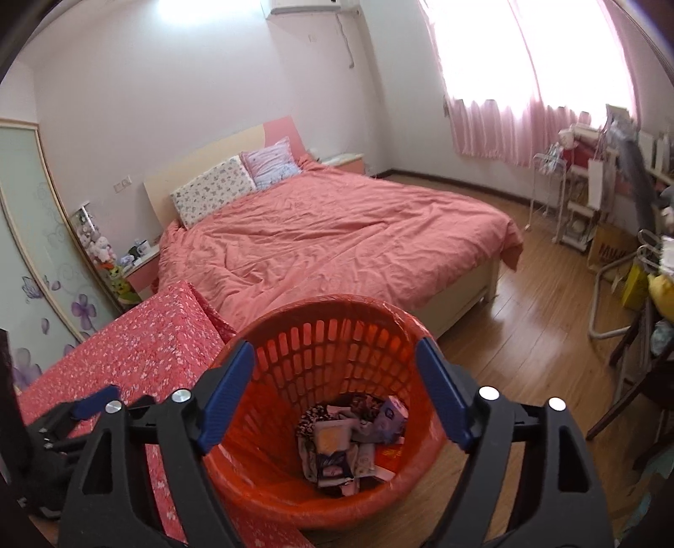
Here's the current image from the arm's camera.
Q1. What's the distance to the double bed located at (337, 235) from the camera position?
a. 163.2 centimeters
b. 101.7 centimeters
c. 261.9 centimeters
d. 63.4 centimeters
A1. b. 101.7 centimeters

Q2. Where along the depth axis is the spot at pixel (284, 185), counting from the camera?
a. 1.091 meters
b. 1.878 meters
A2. b. 1.878 meters

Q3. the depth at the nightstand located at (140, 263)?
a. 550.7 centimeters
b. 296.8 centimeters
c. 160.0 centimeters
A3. c. 160.0 centimeters

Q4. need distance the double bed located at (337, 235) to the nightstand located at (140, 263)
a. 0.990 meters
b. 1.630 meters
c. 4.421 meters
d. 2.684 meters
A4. b. 1.630 meters

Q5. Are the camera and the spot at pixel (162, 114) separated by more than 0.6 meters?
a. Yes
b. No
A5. a. Yes

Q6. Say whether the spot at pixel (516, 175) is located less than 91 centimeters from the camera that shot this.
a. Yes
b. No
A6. b. No

